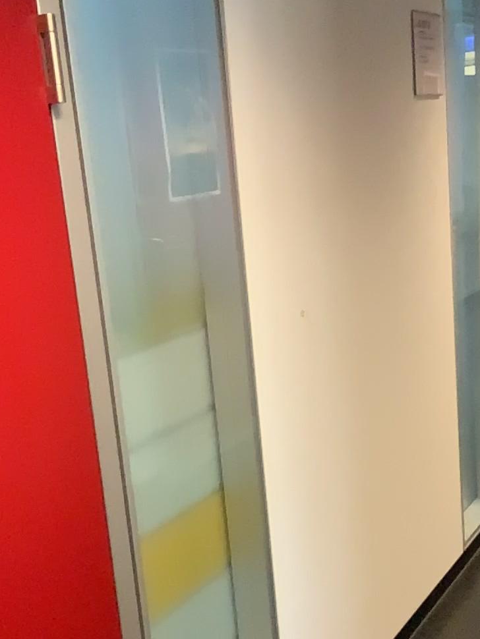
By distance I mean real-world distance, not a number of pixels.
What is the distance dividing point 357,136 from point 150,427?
97 centimetres

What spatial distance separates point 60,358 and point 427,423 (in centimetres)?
164

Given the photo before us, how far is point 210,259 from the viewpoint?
2.10 metres

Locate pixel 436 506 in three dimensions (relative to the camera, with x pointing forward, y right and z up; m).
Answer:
(3.09, 0.59, -0.56)

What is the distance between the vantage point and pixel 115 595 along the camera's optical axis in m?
1.69

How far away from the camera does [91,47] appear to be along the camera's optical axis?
6.03ft

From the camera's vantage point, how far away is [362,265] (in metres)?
2.58

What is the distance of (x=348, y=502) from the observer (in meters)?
2.53

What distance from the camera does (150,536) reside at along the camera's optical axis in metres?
1.98

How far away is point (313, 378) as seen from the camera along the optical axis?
238 cm

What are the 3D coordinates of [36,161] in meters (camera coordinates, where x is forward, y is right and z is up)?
(1.55, -0.29, 0.23)

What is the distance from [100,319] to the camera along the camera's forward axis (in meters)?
1.65

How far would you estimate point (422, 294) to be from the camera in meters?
2.95

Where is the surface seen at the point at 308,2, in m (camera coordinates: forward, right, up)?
(2.32, 0.15, 0.68)
